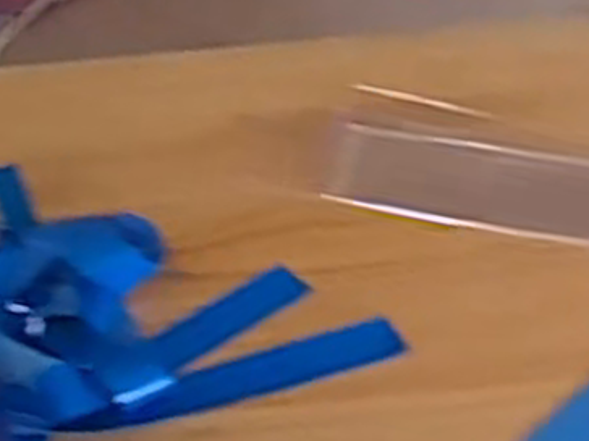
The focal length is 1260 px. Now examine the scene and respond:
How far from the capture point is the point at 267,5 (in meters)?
2.120

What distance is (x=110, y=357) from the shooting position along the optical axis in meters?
0.773

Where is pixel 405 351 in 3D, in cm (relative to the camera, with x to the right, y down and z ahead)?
(7.1, 8.4, 80.6)

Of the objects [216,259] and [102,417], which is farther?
[216,259]

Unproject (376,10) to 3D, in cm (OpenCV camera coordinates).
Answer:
(13.3, -34.5, 207.8)

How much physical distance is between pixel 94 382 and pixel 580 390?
300 mm

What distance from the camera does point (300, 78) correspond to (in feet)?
3.276

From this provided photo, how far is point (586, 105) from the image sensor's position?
0.981 metres

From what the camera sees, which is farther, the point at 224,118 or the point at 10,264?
the point at 224,118

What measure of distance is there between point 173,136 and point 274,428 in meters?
0.280

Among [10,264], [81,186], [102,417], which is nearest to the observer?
[102,417]

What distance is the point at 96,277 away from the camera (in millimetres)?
834

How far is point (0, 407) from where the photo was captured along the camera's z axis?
27.72 inches

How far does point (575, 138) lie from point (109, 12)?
127.9 centimetres

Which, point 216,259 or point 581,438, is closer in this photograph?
point 581,438

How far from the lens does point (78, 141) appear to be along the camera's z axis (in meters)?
0.943

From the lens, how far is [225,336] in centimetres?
80.9

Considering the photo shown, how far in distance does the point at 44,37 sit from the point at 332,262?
1317 millimetres

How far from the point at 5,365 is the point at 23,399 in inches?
1.82

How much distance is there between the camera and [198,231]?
2.915ft

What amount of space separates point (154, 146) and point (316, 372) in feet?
0.804

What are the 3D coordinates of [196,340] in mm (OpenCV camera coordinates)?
(-63, 77, 806)

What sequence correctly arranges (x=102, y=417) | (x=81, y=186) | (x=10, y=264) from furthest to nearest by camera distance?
(x=81, y=186) > (x=10, y=264) > (x=102, y=417)
